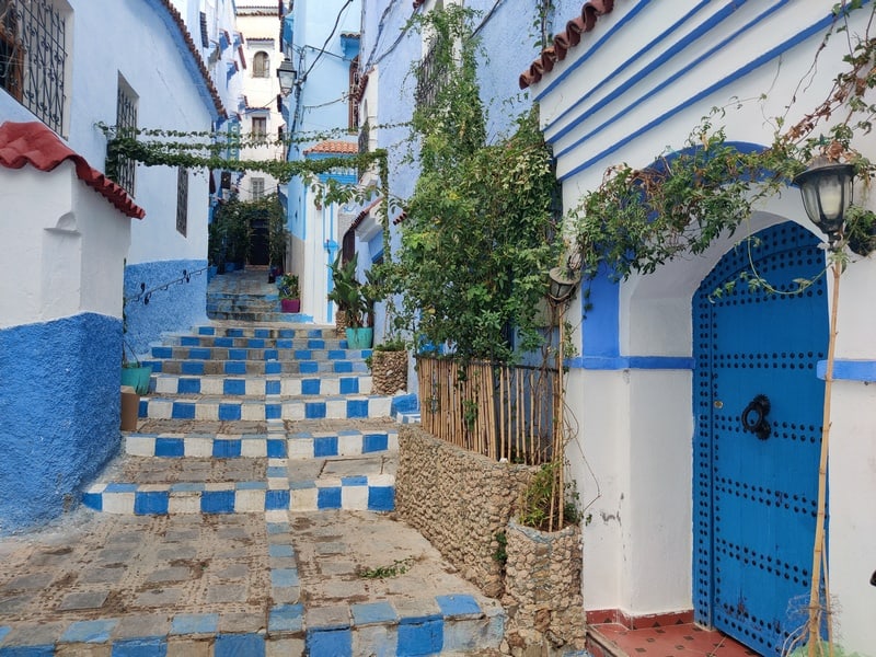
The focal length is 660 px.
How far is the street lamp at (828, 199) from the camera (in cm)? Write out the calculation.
Edges: (829, 159), (829, 242)
Physical span ≈ 28.3 cm
Span in pixels = 242 − 159 = 83 px
Distance from the camera = focal length × physical span / span in pixels = 660 × 28.3 / 83 = 225.0 cm
